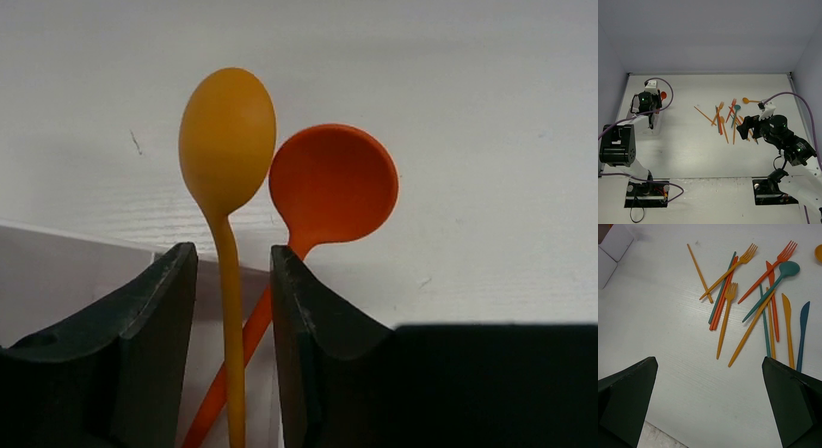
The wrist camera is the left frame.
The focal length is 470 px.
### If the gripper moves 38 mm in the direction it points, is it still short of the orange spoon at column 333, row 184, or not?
nope

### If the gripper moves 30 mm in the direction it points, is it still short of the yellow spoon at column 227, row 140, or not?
nope

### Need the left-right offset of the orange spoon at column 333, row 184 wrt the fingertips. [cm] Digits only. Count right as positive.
3.2

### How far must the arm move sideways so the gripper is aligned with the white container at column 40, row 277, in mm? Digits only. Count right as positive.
-68

